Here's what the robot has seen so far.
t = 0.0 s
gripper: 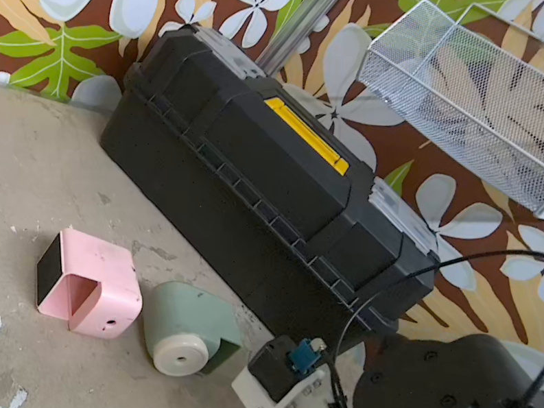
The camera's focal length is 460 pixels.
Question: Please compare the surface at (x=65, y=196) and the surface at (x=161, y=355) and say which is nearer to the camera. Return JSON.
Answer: {"estimate": "surface at (x=161, y=355)"}

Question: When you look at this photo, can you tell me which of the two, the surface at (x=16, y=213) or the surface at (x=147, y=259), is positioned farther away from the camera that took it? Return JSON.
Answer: {"estimate": "surface at (x=147, y=259)"}

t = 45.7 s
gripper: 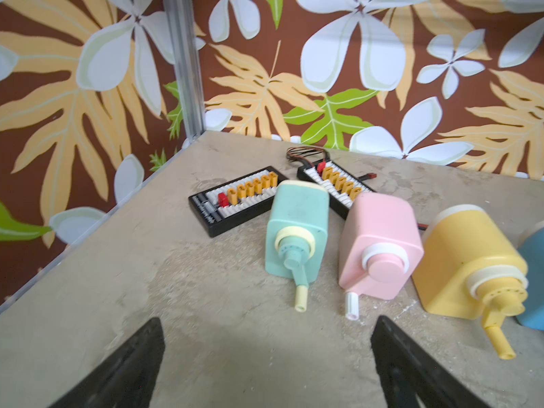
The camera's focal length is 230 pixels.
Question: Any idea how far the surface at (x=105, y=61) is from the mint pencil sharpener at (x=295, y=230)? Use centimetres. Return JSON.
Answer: {"estimate_cm": 34.6}

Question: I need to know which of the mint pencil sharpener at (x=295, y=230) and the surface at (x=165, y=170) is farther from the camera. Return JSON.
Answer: {"estimate": "surface at (x=165, y=170)"}

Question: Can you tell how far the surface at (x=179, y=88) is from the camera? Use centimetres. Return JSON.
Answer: {"estimate_cm": 48.5}

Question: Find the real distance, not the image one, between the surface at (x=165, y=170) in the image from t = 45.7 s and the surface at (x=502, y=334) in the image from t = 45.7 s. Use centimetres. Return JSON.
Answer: {"estimate_cm": 44.2}

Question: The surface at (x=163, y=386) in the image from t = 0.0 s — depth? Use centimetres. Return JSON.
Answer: {"estimate_cm": 40.6}

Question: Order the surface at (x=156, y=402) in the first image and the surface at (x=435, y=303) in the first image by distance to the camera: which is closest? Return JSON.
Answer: {"estimate": "surface at (x=156, y=402) in the first image"}

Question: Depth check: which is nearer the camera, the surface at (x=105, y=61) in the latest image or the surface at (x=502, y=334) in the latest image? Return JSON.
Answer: {"estimate": "surface at (x=502, y=334) in the latest image"}

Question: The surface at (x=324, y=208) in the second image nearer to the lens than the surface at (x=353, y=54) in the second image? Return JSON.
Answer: {"estimate": true}

